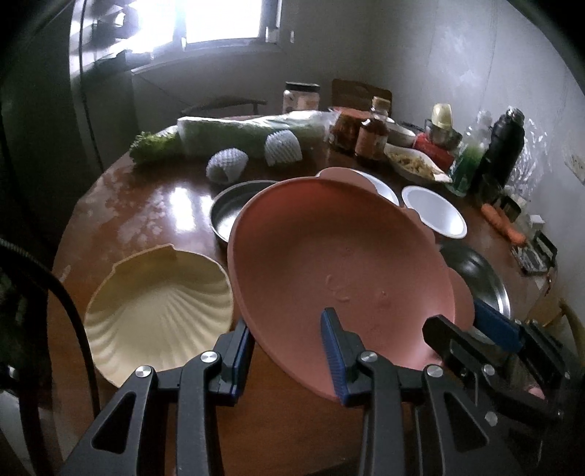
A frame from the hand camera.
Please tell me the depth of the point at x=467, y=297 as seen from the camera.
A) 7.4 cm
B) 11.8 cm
B
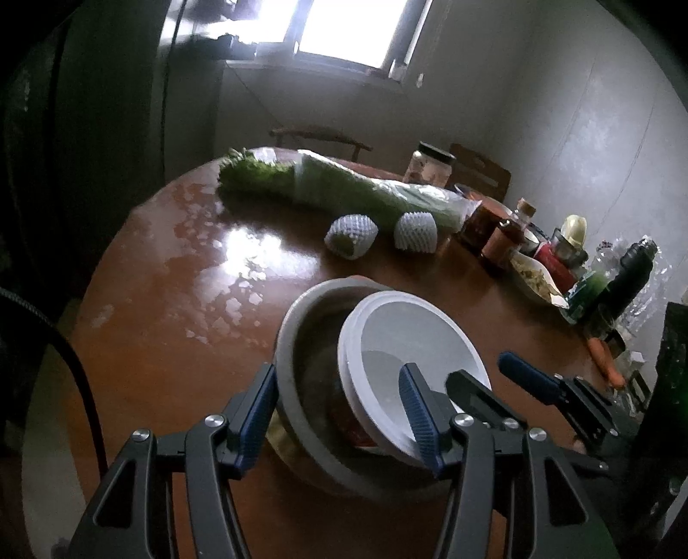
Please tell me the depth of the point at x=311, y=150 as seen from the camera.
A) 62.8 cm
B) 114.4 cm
B
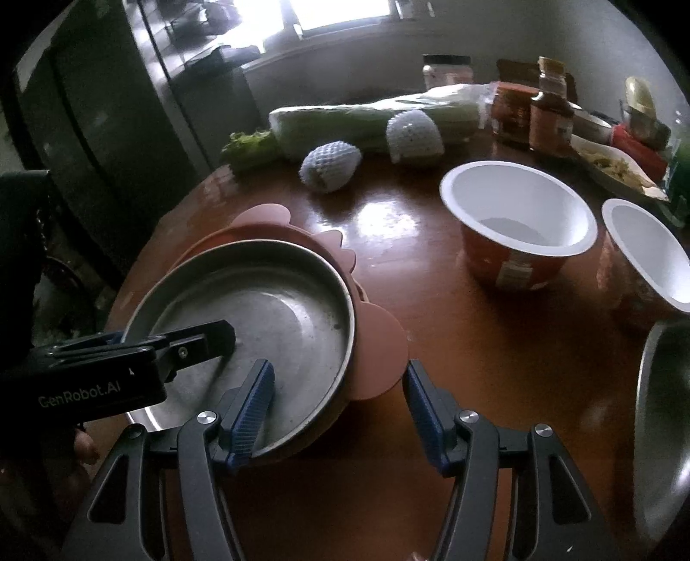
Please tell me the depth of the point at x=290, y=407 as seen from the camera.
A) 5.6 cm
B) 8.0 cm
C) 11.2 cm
C
